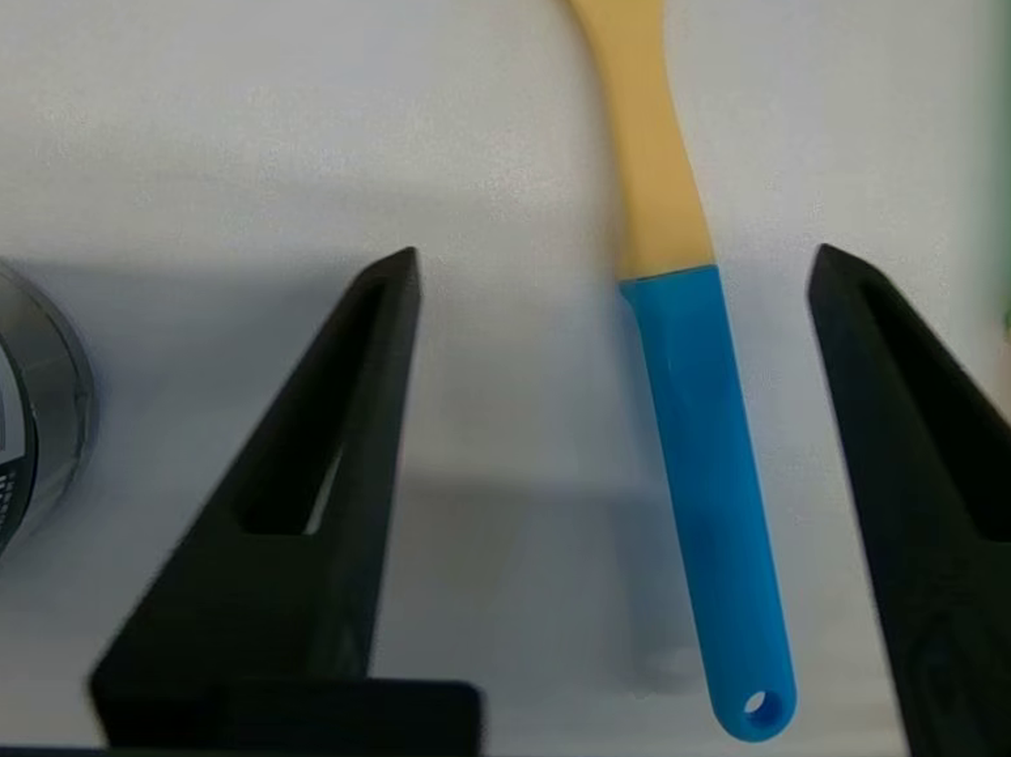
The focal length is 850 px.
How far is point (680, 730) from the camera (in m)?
0.134
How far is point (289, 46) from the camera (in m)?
0.121
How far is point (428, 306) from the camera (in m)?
0.125
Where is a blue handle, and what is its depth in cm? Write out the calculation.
Position in the image: (679, 307)
Endpoints: (674, 515), (760, 496)
Span in pixels = √((760 − 674)² + (515 − 496)²) = 88 px
Actual span ≈ 1.3 cm
Depth = focal length × actual span / span in pixels = 850 × 1.3 / 88 = 12.6 cm
